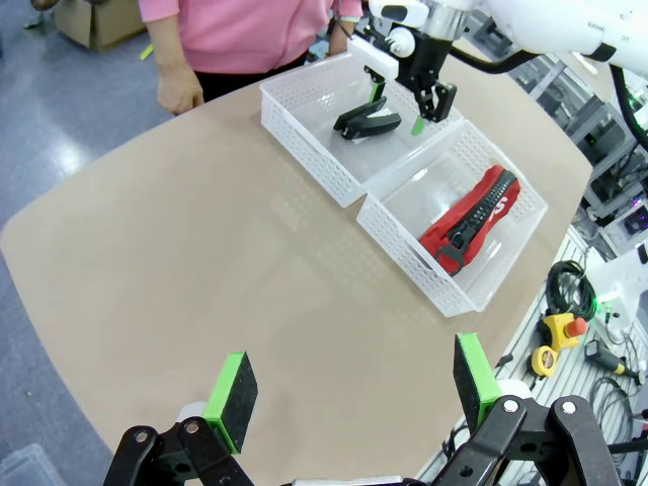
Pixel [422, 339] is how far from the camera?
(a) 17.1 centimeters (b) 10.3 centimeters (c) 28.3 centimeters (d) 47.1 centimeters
d
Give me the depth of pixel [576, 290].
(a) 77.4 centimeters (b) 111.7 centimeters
a
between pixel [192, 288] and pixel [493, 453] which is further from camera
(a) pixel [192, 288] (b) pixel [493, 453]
a
